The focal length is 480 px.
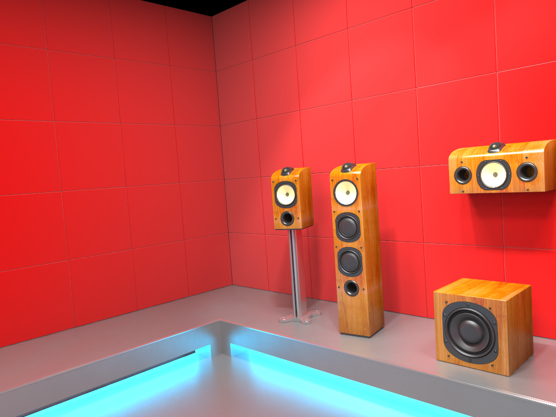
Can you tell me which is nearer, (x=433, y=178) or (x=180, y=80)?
(x=433, y=178)

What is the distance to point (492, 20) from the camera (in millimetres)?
2710

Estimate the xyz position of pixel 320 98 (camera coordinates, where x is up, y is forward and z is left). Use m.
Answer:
(0.83, 3.62, -0.32)

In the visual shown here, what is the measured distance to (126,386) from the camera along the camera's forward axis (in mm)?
3032

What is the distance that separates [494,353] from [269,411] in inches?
46.4

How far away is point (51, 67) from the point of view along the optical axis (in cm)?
341

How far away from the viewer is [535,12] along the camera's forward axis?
8.39 ft

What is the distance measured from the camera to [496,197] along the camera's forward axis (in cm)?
279

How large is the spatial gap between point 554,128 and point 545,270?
768mm

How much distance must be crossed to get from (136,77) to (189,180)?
3.13 ft

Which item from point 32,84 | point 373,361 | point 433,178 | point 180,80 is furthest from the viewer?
point 180,80

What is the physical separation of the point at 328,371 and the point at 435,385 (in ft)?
2.20

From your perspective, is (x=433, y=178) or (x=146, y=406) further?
(x=433, y=178)

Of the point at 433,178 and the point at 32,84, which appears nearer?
the point at 433,178

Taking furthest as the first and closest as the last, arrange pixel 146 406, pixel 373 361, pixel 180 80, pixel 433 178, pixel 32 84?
pixel 180 80
pixel 32 84
pixel 433 178
pixel 146 406
pixel 373 361

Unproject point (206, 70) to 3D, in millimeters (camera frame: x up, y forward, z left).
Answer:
(1254, 4371, 653)

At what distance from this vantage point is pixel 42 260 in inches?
132

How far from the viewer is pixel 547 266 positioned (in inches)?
104

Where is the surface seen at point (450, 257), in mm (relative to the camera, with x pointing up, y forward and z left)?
(-305, 3020, -1085)

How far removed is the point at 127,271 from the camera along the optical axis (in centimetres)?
382

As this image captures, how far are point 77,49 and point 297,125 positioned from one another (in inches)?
68.1

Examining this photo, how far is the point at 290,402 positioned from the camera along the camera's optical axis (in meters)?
2.66

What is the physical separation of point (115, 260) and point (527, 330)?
9.36ft
